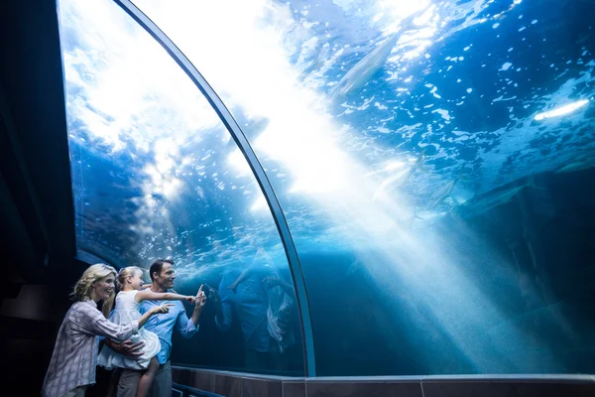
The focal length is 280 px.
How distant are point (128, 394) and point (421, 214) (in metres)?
20.4

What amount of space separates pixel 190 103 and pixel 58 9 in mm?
3853

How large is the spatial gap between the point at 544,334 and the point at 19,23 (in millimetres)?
27456

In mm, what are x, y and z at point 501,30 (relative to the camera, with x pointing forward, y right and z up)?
(7820, 5690, 4693)

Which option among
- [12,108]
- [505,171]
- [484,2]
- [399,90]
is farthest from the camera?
[505,171]

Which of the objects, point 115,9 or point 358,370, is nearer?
point 115,9

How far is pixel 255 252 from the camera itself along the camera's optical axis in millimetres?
15461

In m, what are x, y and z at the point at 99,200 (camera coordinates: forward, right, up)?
(8.28, -5.85, -0.07)

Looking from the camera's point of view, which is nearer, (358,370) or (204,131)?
(204,131)

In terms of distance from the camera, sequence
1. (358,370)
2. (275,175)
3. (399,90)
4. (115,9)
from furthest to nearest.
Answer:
(358,370), (275,175), (399,90), (115,9)

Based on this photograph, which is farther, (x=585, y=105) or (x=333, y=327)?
(x=333, y=327)

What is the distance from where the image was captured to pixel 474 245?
2297cm

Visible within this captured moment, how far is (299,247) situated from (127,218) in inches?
556

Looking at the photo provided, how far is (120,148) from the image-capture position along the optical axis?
23.0 ft

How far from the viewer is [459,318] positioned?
3459 cm

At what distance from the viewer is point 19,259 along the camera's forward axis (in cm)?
718

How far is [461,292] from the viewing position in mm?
29109

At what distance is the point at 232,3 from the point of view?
470cm

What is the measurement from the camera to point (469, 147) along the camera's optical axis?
12.8 metres

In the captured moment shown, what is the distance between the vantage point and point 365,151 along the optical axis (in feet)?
38.6

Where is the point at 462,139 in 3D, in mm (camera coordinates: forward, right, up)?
(12133, 7152, 2556)

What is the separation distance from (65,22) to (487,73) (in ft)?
35.8

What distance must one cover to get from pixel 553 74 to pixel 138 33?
12.5 meters
